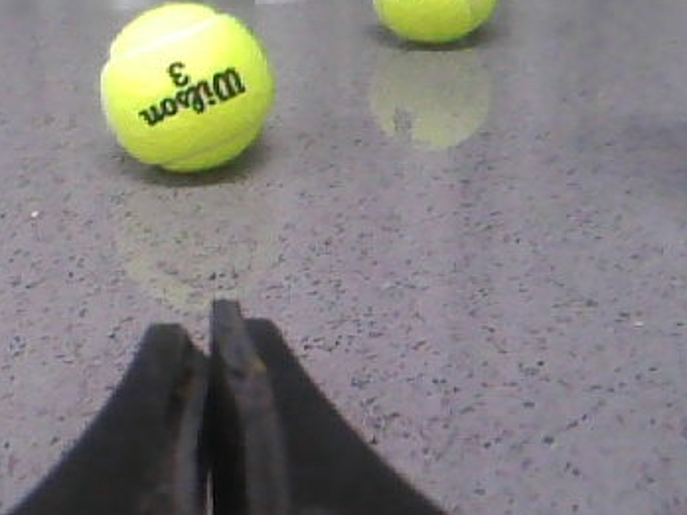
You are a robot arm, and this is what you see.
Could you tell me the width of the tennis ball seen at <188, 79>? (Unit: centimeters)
Looks like 6.3 centimeters.
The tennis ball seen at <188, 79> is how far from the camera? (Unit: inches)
Close to 14.2 inches.
